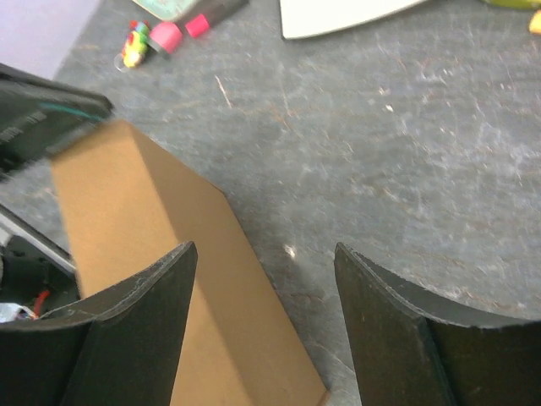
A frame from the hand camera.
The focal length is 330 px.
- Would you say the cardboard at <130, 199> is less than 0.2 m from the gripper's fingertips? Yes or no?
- yes
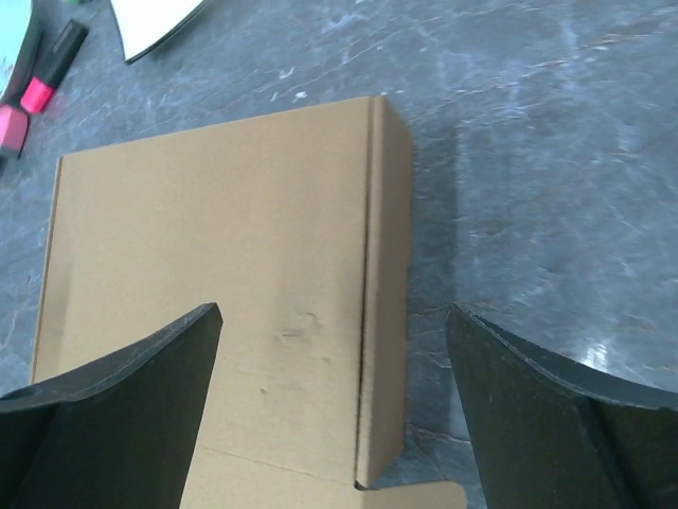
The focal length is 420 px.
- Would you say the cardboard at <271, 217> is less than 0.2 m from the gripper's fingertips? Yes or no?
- yes
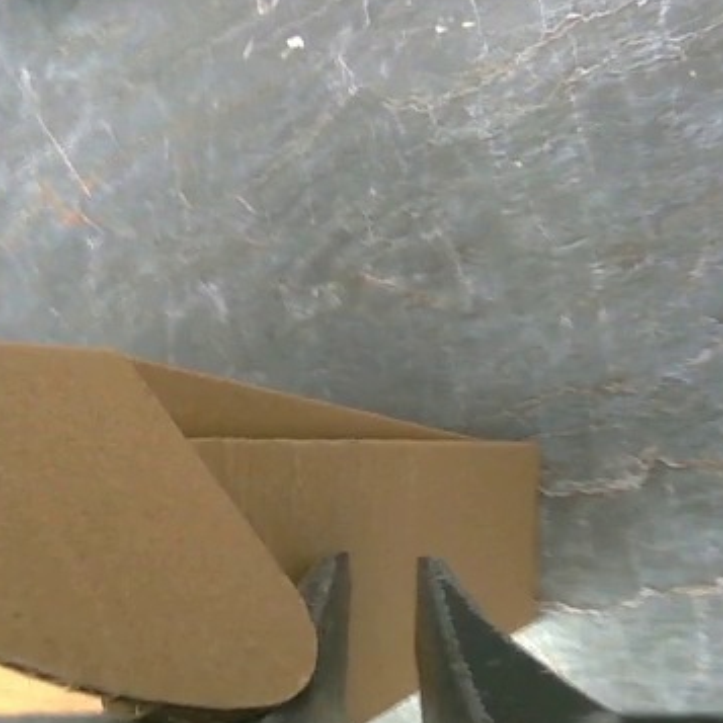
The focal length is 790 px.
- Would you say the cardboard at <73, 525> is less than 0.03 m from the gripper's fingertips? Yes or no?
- no
